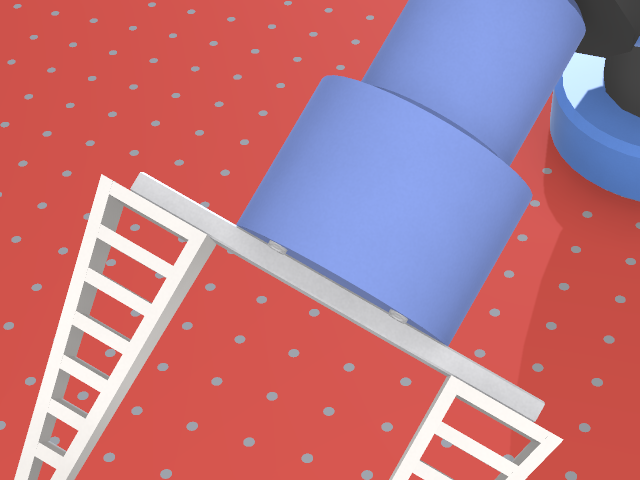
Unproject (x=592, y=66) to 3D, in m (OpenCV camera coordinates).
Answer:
(0.145, -0.092, 0.692)

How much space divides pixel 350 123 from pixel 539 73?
0.05 metres

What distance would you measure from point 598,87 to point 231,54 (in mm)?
221

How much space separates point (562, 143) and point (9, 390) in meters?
0.31

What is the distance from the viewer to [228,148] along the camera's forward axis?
2.321 feet

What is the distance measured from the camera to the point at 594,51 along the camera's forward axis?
36.1 cm

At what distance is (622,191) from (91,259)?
391mm

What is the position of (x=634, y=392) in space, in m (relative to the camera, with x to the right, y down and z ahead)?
(0.139, 0.067, 0.574)

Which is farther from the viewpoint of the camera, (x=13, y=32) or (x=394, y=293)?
(x=13, y=32)

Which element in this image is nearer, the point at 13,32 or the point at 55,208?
the point at 55,208

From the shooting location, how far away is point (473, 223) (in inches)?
12.44

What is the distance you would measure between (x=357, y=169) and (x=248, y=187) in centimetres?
37.5

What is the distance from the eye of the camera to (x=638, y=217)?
2.154 ft

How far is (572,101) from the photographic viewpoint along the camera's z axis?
0.67 m

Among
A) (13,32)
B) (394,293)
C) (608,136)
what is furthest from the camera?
(13,32)

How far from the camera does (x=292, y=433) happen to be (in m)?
0.56

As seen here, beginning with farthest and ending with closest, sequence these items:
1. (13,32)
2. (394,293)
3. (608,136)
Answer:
(13,32) → (608,136) → (394,293)

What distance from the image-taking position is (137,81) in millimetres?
755

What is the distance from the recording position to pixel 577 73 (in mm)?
688

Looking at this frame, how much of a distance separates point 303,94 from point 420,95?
16.64 inches

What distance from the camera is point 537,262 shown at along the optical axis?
2.085 ft

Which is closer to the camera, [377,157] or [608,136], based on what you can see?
[377,157]

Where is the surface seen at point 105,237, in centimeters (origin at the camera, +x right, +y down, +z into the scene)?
(-5.5, -0.1, 33.3)
